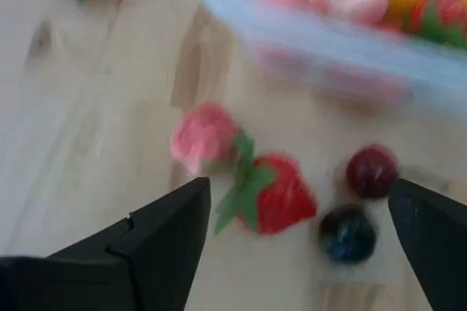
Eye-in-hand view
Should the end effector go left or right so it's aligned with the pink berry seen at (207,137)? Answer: Left
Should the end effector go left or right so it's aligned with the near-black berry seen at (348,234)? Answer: Right
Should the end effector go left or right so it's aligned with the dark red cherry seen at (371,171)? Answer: Right
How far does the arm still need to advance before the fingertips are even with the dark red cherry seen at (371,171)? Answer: Approximately 2.1 cm
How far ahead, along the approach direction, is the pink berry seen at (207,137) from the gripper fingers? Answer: Approximately 2.0 cm
